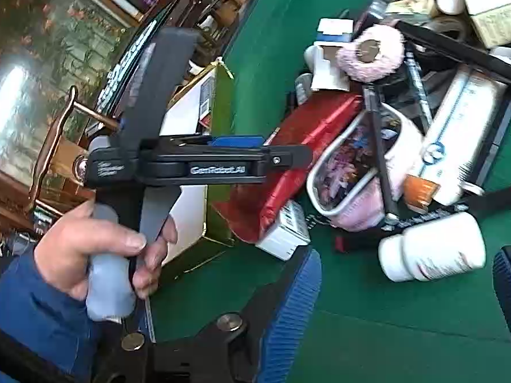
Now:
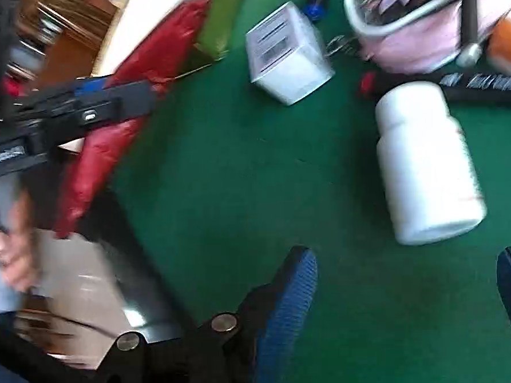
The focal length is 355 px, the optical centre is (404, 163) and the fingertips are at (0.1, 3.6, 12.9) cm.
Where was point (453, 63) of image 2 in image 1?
[385, 219]
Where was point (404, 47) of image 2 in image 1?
[353, 214]
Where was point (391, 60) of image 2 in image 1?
[348, 224]
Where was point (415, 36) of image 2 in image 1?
[358, 206]
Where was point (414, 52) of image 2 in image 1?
[361, 216]
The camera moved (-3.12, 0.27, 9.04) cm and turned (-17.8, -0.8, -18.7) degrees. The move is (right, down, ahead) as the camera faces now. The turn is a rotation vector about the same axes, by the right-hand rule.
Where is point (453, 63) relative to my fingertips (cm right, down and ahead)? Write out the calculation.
Match in image 1: (385, 219)
Lens distortion: small
Corrected for the turn = (385, 219) rotated by (17.8, 0.8, 18.7) degrees = (391, 101)
Shift in x = 391 - 453 = -62 px
Pixels from centre = 391 - 404 = -13 px
Depth = (focal length · move right - pixels from centre · move ahead) / shift = (355 · (-3.12) - (-13) · 9.04) / (-62) = (-1107.6 - (-117.52)) / (-62) = -990.08 / (-62) = 16.0 cm
Right of the camera ≈ 2.3 cm
Down from the camera ≈ -4.7 cm
From the fingertips = (right, down, depth) - fingertips = (2.3, -4.7, 16.0) - (0.1, 3.6, 12.9) = (2.2, -8.3, 3.1) cm
Between the fingers? no
